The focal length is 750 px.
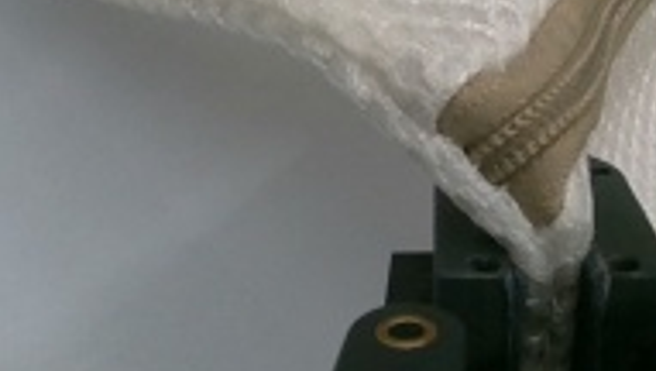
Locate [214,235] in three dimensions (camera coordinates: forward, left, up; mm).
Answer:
(126, 18, -8)

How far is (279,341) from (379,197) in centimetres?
2.7

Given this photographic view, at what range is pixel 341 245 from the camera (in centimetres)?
12.8

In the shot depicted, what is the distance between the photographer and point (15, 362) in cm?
11.4

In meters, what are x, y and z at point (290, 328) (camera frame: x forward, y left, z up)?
(0.120, 0.005, -0.022)

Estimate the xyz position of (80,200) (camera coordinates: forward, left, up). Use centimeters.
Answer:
(12.7, 3.9, -0.2)

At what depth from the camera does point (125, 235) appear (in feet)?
0.409

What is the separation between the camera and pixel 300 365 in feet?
0.387

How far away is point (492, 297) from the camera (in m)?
0.075

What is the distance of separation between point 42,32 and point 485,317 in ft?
0.331

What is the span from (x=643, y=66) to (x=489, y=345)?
0.082m

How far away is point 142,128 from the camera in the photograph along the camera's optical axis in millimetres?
133

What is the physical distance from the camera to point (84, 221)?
0.410ft

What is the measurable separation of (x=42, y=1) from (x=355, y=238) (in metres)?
0.072

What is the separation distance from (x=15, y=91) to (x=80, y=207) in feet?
0.082

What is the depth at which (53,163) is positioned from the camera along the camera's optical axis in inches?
5.07

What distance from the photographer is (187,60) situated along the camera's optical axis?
0.451 feet
